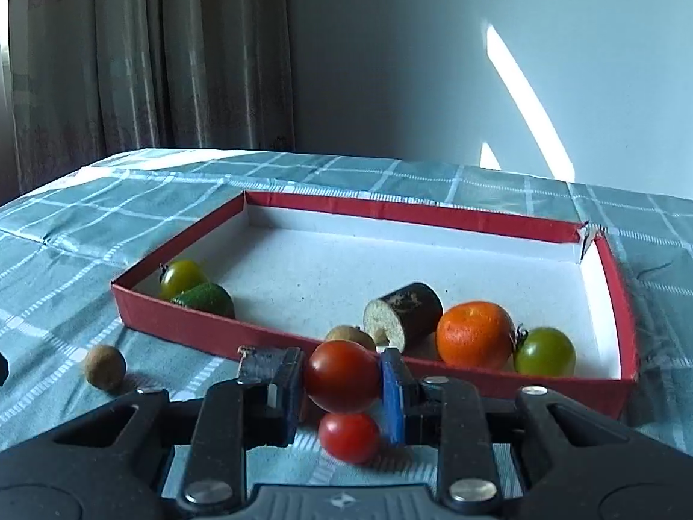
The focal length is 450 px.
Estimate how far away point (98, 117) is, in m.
0.886
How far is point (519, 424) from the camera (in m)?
0.082
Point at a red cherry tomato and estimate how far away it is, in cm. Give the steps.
Position in the image: (347, 435)
Endpoints: (318, 438), (379, 438)
Size in the image = 379 - 318 = 61 px
Real size ≈ 2.7 cm
Depth = focal length × real size / size in the image = 450 × 2.7 / 61 = 19.9 cm
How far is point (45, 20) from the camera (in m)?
0.739
